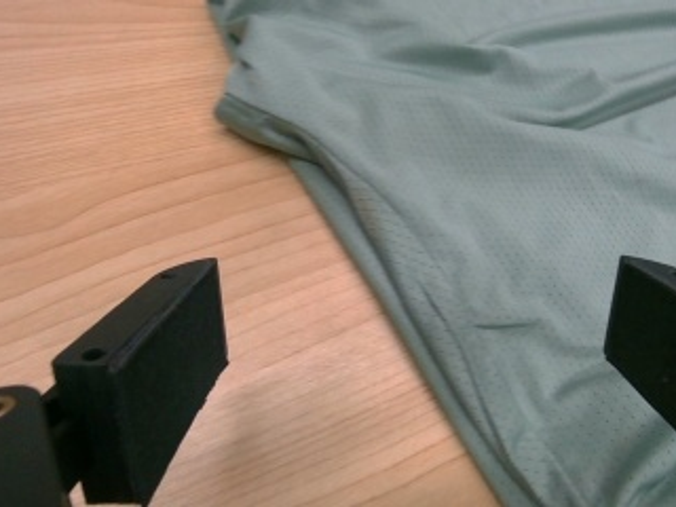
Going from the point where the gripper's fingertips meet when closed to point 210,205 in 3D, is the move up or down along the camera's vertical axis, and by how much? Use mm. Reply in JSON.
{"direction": "up", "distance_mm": 24}

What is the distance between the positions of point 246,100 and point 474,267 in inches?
3.99

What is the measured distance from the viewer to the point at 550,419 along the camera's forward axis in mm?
131

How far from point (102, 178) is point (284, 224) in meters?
0.07

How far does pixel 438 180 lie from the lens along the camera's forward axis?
172mm

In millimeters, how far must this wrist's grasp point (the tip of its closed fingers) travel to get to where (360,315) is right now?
40

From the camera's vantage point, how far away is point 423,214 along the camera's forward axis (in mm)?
163

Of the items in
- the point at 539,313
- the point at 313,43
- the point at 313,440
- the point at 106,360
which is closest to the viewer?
the point at 106,360

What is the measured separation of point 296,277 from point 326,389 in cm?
3.8

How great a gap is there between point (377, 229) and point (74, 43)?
152 mm

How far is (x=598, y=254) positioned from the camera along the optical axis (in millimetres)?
166

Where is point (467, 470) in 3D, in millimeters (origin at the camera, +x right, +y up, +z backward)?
(37, -62, -129)

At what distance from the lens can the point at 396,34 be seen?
0.21m

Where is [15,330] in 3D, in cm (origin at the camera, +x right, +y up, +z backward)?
(-9.4, -2.3, -13.9)

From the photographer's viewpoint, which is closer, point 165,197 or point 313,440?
point 313,440

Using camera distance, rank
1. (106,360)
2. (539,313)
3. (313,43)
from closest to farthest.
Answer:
(106,360)
(539,313)
(313,43)

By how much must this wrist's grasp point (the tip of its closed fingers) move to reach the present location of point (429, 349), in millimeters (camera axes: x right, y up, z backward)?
(12, -23, -29)

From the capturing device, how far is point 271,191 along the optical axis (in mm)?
169

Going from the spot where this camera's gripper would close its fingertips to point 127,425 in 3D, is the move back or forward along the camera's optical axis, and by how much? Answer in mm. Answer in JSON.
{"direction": "back", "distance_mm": 48}

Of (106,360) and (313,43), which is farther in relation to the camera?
(313,43)

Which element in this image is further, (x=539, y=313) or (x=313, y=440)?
(x=539, y=313)

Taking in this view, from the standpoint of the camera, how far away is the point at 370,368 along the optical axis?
141mm

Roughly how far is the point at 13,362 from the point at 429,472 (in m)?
0.12

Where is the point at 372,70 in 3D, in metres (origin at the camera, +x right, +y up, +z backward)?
(0.015, 0.080, -0.199)

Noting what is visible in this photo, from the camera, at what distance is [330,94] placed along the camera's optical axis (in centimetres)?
18.6

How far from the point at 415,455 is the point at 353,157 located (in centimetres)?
10.4

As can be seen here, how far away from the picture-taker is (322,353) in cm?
14.3
